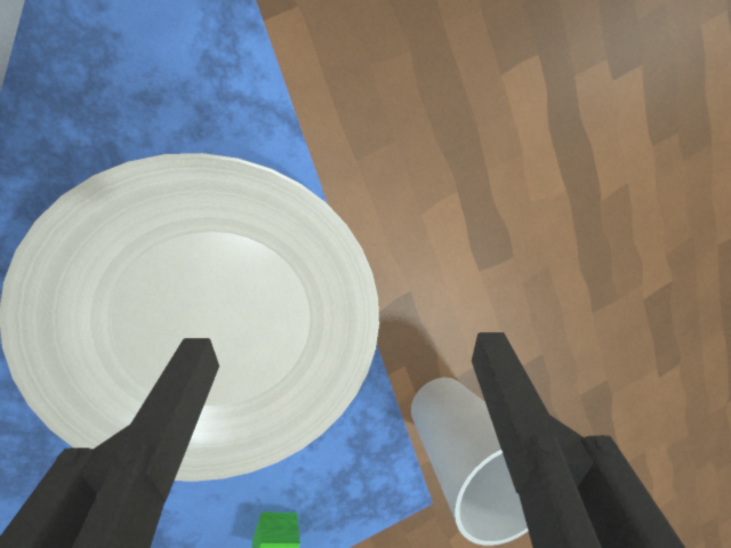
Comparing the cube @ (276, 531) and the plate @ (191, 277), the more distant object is the cube.
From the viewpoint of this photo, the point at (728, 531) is 0.511 meters away.
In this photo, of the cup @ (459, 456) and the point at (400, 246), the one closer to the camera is the cup @ (459, 456).
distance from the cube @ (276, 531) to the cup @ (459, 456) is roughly 0.166 meters
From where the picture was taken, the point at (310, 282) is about 0.260 meters away.
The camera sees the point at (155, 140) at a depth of 0.220 meters.
